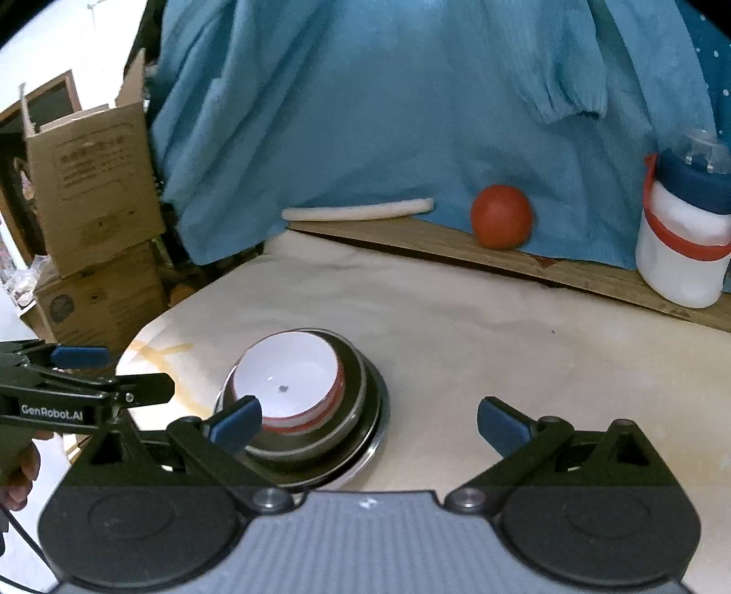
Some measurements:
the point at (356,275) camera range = 46 centimetres.
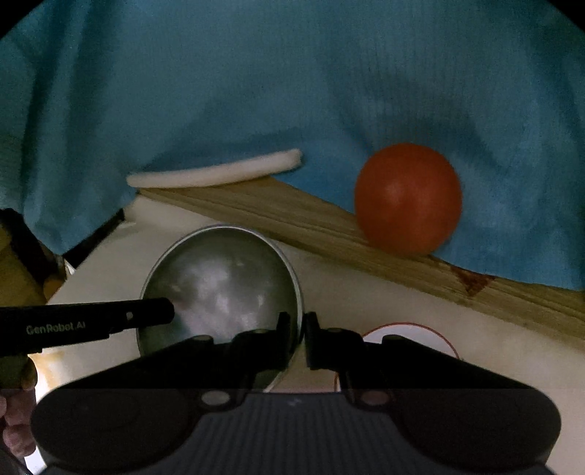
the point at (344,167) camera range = 21 centimetres.
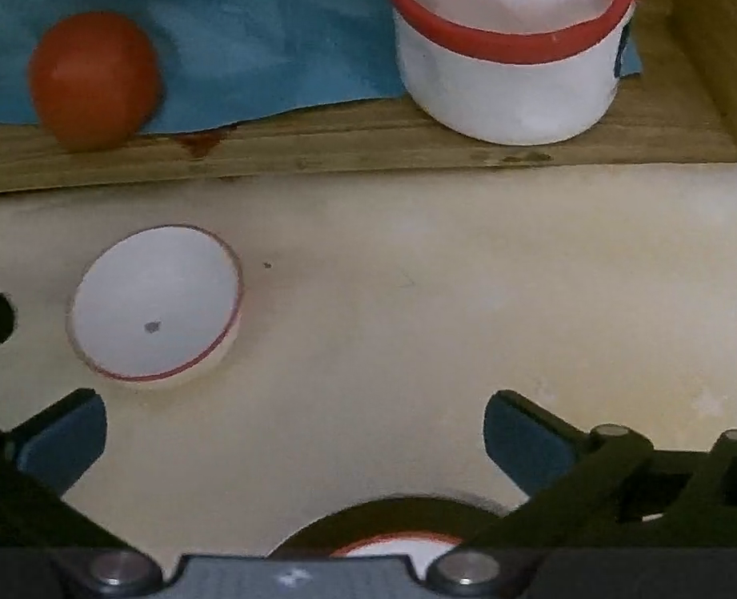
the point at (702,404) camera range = 25 centimetres.
